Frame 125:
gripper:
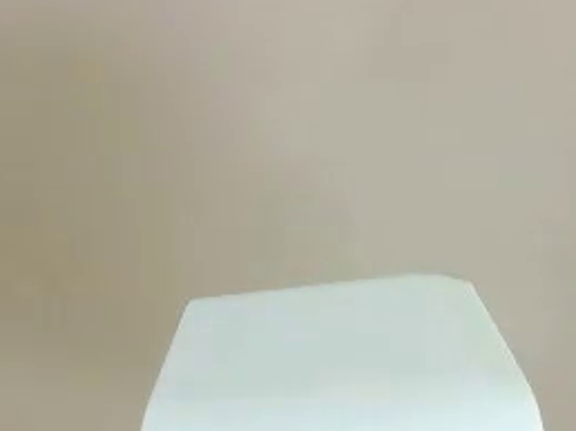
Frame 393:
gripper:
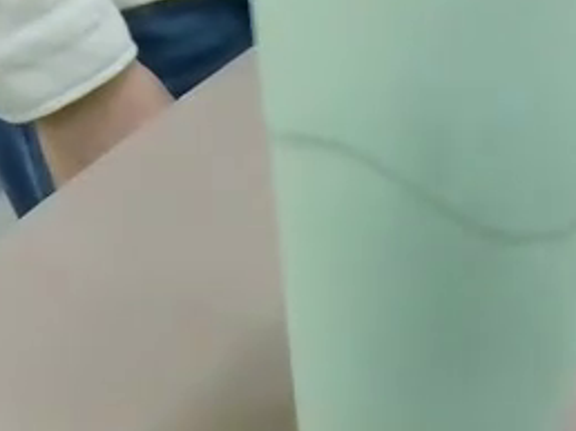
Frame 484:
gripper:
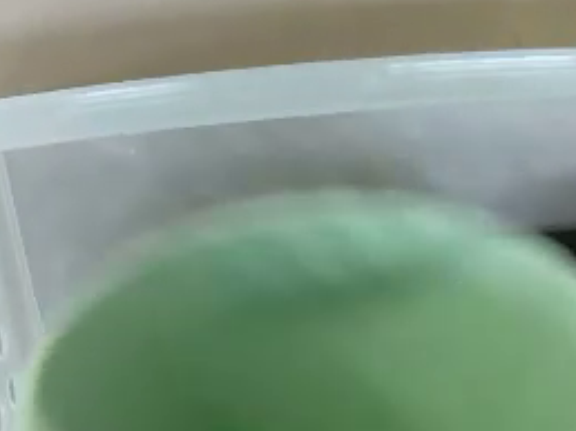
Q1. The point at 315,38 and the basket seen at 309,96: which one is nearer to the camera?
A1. the basket seen at 309,96

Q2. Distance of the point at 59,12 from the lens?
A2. approx. 163 millimeters

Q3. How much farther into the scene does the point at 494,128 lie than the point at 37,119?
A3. approx. 79 millimeters

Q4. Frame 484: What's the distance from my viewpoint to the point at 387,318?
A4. approx. 130 millimeters

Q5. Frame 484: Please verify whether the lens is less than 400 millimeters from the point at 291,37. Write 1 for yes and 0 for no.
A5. 1

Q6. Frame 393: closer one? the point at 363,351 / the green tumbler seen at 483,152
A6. the green tumbler seen at 483,152

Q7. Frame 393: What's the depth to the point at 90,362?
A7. approx. 256 millimeters

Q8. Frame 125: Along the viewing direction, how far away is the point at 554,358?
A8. approx. 406 millimeters

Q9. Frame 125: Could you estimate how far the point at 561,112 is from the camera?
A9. approx. 373 millimeters

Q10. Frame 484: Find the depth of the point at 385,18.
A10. approx. 168 millimeters

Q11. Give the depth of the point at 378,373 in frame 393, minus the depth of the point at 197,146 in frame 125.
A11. -199 millimeters

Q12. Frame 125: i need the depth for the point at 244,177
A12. approx. 363 millimeters

